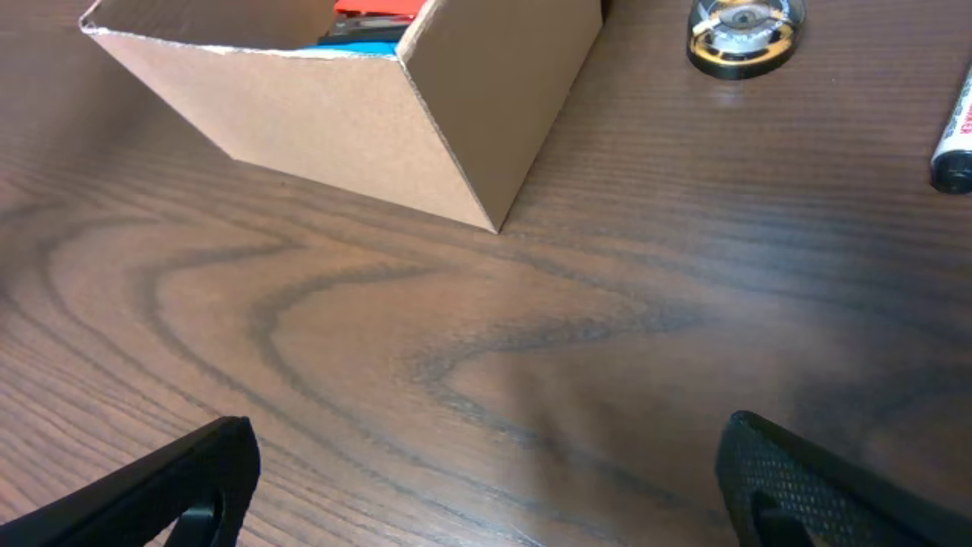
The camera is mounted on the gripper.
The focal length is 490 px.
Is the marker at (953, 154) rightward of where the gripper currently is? Yes
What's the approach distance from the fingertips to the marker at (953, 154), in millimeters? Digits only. 96
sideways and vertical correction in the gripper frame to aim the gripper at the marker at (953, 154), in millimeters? 158 to the right, then 39 up
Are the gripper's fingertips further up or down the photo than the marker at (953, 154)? Down
